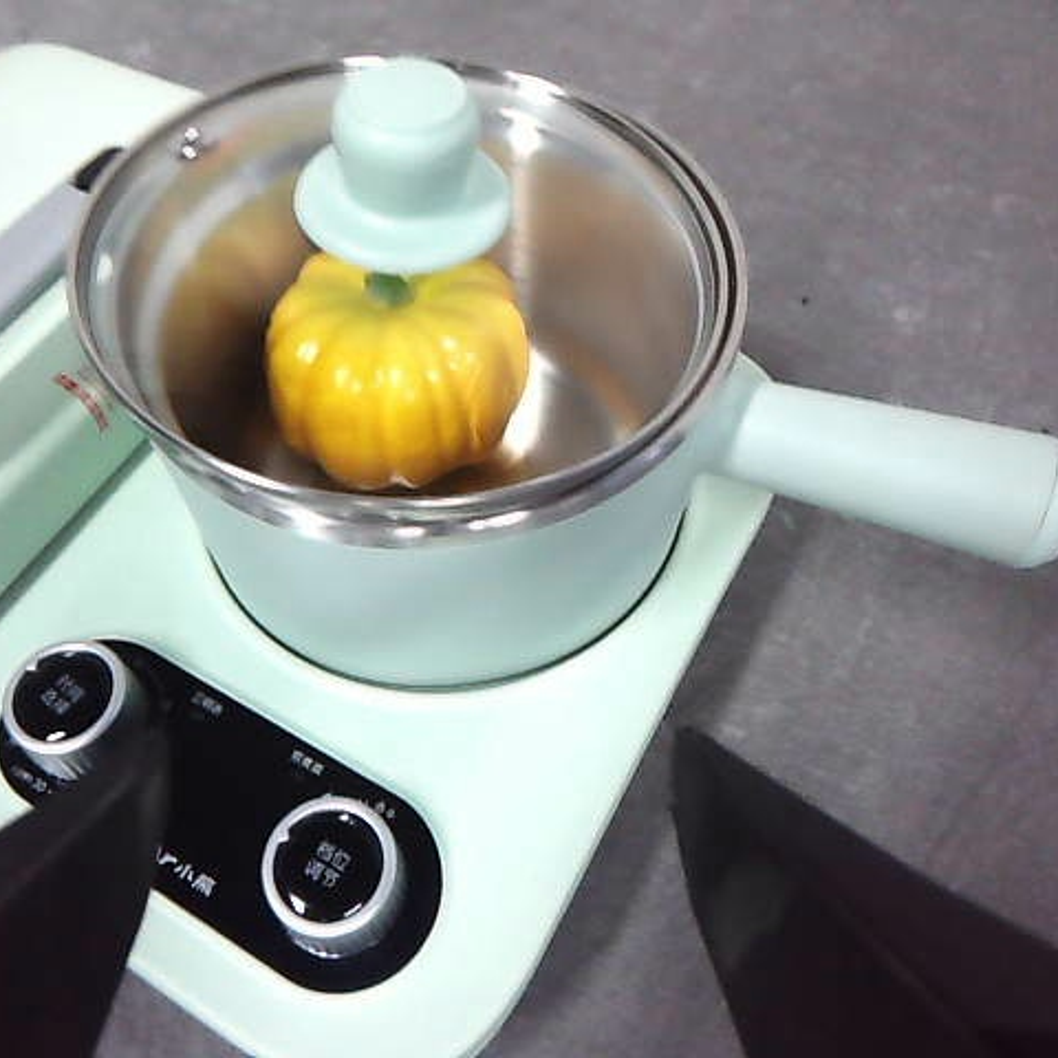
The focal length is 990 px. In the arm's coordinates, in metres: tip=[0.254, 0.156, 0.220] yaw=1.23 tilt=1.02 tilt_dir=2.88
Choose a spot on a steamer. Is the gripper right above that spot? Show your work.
Steamer: at (419, 583)
Where the gripper would land: (489, 1006)
Error right in the image ≈ -0.008 m
Error up in the image ≈ 0.074 m
Image right, in the arm's axes = (cos(yaw), sin(yaw)) = (cos(1.23), sin(1.23)) = (0.334, 0.942)
Image up, in the arm's axes = (-sin(yaw), cos(yaw)) = (-0.942, 0.334)
Move = error right × image right + error up × image up = -0.008 × (0.334, 0.942) + 0.074 × (-0.942, 0.334) = (-0.072, 0.017) m
New position = tip + move = (0.254, 0.156) + (-0.072, 0.017) = (0.182, 0.173) m
Distance to move = √((-0.072)² + 0.017²) = 0.074 m
Lined up (within 0.02 m)? 0.074 ≥ 0.02, so no
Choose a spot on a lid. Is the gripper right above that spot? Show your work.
Lid: at (402, 155)
Where the gripper would land: (489, 1006)
Error right in the image ≈ -0.004 m
Error up in the image ≈ 0.134 m
Image right, in the arm's axes = (cos(yaw), sin(yaw)) = (cos(1.23), sin(1.23)) = (0.334, 0.942)
Image up, in the arm's axes = (-sin(yaw), cos(yaw)) = (-0.942, 0.334)
Move = error right × image right + error up × image up = -0.004 × (0.334, 0.942) + 0.134 × (-0.942, 0.334) = (-0.128, 0.041) m
New position = tip + move = (0.254, 0.156) + (-0.128, 0.041) = (0.126, 0.197) m
Distance to move = √((-0.128)² + 0.041²) = 0.134 m
Lined up (within 0.02 m)? 0.134 ≥ 0.02, so no
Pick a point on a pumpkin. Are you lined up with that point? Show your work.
Pumpkin: at (397, 386)
Where the gripper would land: (489, 1006)
Error right in the image ≈ -0.016 m
Error up in the image ≈ 0.148 m
Image right, in the arm's axes = (cos(yaw), sin(yaw)) = (cos(1.23), sin(1.23)) = (0.334, 0.942)
Image up, in the arm's axes = (-sin(yaw), cos(yaw)) = (-0.942, 0.334)
Move = error right × image right + error up × image up = -0.016 × (0.334, 0.942) + 0.148 × (-0.942, 0.334) = (-0.145, 0.034) m
New position = tip + move = (0.254, 0.156) + (-0.145, 0.034) = (0.109, 0.190) m
Distance to move = √((-0.145)² + 0.034²) = 0.149 m
Lined up (within 0.02 m)? 0.149 ≥ 0.02, so no
